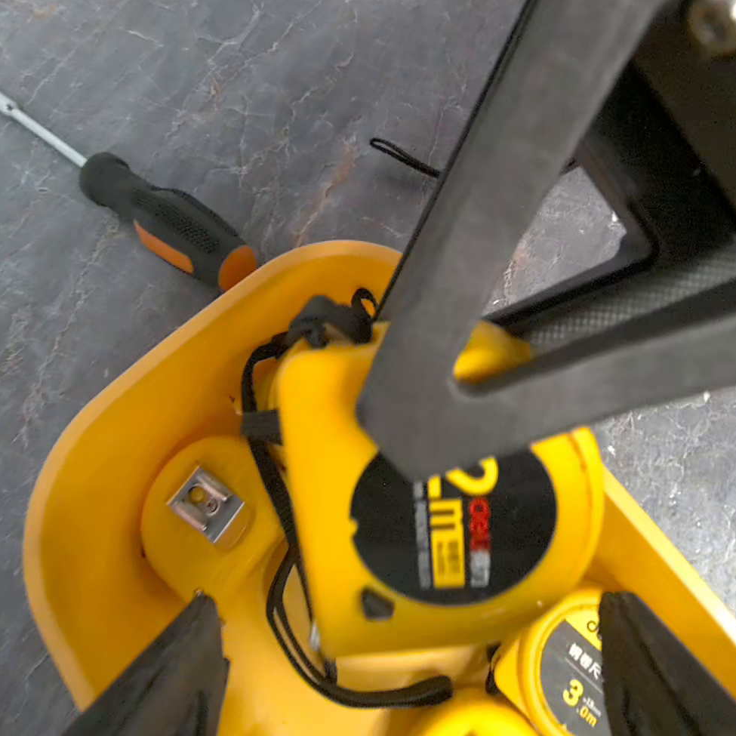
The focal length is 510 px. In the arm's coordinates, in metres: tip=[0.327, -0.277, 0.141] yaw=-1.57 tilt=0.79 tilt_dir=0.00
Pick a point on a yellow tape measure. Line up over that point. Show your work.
Yellow tape measure: pixel (441, 529)
Going straight down, the gripper lands at: (405, 628)
Offset right in the image ~ 0.006 m
Offset up in the image ~ 0.016 m
Image right, in the arm's axes = (cos(yaw), sin(yaw)) = (cos(-1.57), sin(-1.57)) = (0.001, -1.000)
Image up, in the arm's axes = (-sin(yaw), cos(yaw)) = (1.000, 0.001)
Move = offset right * image right + offset up * image up = 0.006 * (0.001, -1.000) + 0.016 * (1.000, 0.001) = (0.016, -0.006) m
Goal = tip + move = (0.327, -0.277) + (0.016, -0.006) = (0.343, -0.283) m
Length of the move = sqrt(0.016**2 + (-0.006)**2) = 0.017 m
Lined up before the move (within 0.02 m)? 0.017 < 0.02, so yes
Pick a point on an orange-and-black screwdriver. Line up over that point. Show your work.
Orange-and-black screwdriver: pixel (158, 215)
Going straight down, the gripper lands at: (405, 628)
Offset right in the image ~ -0.112 m
Offset up in the image ~ 0.142 m
Image right, in the arm's axes = (cos(yaw), sin(yaw)) = (cos(-1.57), sin(-1.57)) = (0.001, -1.000)
Image up, in the arm's axes = (-sin(yaw), cos(yaw)) = (1.000, 0.001)
Move = offset right * image right + offset up * image up = -0.112 * (0.001, -1.000) + 0.142 * (1.000, 0.001) = (0.142, 0.112) m
Goal = tip + move = (0.327, -0.277) + (0.142, 0.112) = (0.469, -0.165) m
Length of the move = sqrt(0.142**2 + 0.112**2) = 0.181 m
Lined up before the move (within 0.02 m)? 0.181 >= 0.02, so no
